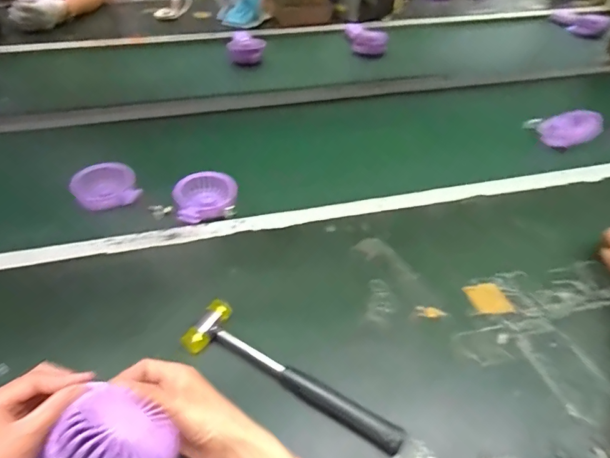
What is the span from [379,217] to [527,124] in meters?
0.457

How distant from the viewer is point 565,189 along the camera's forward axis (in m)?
0.725

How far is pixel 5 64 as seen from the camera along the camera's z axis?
0.910 m

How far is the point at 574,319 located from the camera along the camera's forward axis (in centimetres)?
55.4

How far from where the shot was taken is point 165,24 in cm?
124.6

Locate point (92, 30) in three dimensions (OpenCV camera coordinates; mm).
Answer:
(-639, -595, 1209)

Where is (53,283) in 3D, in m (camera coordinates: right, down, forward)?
(-0.310, 0.067, 0.503)

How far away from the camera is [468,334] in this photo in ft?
1.717

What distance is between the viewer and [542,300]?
0.571 m

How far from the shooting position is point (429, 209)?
669mm

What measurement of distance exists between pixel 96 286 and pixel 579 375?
22.35 inches

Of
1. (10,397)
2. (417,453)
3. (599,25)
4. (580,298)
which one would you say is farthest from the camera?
(599,25)

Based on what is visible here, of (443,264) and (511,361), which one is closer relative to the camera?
(511,361)

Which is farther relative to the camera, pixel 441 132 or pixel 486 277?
pixel 441 132

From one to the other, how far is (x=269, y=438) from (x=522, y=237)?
483mm

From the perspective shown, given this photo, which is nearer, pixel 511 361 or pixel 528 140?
pixel 511 361

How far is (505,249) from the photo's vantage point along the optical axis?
2.069 ft

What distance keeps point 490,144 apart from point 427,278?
0.413 meters

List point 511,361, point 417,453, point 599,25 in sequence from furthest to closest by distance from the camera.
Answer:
point 599,25 > point 511,361 > point 417,453

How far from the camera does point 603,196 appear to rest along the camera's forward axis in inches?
28.84

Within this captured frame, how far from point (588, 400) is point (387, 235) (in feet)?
0.935

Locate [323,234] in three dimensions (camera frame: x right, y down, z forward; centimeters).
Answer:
(2.4, 0.7, 61.0)

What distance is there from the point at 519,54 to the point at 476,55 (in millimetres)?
129
